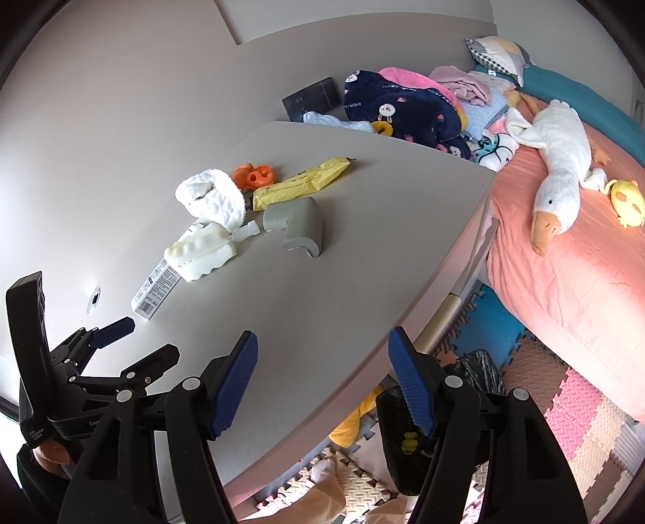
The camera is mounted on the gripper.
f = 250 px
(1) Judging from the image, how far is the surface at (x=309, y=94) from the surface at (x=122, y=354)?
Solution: Straight line: 676 mm.
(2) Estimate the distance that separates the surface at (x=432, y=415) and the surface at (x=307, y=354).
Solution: It comes to 138 mm.
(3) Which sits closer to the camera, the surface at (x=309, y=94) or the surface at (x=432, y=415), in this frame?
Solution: The surface at (x=432, y=415) is nearer.
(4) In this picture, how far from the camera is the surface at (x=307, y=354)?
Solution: I'd estimate 191 mm.
